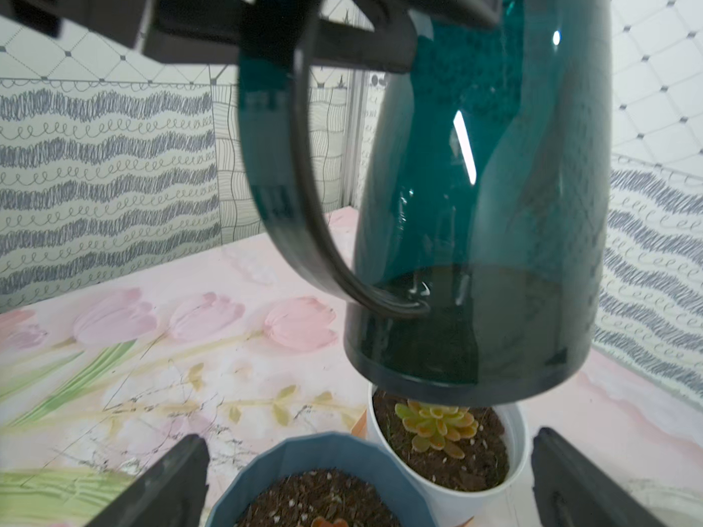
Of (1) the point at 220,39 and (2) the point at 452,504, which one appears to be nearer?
(1) the point at 220,39

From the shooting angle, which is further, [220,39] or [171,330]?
[171,330]

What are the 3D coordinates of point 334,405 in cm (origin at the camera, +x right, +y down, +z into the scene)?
(-1.9, 15.6, 40.4)

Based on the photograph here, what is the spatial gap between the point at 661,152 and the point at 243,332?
1.994 feet

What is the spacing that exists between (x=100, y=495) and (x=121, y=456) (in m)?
0.033

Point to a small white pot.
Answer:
[477, 487]

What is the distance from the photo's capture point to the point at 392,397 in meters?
0.299

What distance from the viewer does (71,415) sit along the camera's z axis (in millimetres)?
366

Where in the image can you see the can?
[477,195]

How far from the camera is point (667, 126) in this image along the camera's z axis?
418 mm

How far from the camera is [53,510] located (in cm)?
30.0

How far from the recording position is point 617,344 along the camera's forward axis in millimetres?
534

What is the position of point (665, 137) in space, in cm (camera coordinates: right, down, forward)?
(41.3, -15.5, 42.1)

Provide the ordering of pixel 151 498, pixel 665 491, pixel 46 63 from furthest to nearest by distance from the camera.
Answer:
pixel 46 63, pixel 665 491, pixel 151 498

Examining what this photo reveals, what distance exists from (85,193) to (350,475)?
52.5 cm

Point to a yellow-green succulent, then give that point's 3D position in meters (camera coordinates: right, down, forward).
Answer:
[440, 426], at (0.071, 0.119, 0.266)

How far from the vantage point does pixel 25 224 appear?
1.575 feet

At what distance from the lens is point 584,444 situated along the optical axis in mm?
395

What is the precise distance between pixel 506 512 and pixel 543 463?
1.038ft

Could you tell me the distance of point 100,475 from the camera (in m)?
0.323
